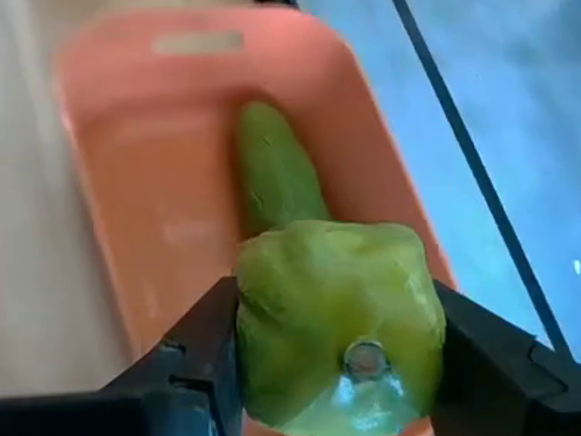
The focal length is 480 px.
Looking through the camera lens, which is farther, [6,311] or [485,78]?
[485,78]

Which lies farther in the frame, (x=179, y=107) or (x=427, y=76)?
(x=427, y=76)

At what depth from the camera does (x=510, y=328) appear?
8.1 cm

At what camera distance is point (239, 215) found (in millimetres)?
274

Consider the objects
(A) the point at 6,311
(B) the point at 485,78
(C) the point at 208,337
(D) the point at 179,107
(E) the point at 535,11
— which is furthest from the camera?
(E) the point at 535,11

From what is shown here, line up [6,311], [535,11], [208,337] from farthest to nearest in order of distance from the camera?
[535,11] → [6,311] → [208,337]

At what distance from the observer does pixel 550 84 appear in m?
2.05

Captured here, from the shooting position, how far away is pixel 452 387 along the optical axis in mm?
85

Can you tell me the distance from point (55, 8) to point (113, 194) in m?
0.12

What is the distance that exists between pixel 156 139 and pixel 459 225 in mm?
1415

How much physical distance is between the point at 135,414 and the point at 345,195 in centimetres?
22.8

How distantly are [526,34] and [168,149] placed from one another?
227.4cm

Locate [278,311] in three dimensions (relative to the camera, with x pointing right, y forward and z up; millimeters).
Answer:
(-2, 83, -16)

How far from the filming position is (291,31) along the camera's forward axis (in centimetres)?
24.6

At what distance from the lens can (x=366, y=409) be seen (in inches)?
3.19

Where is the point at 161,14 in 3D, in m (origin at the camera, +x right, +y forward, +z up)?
(-0.056, 0.209, 0.088)

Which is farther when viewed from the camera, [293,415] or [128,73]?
[128,73]

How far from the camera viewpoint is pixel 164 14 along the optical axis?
209 mm

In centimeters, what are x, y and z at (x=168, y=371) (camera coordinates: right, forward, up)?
(-1.7, 6.7, -2.1)

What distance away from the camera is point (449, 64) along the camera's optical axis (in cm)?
180.0

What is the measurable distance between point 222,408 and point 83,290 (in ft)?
0.58

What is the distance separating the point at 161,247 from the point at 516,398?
0.21m

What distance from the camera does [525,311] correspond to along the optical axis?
1.54 meters
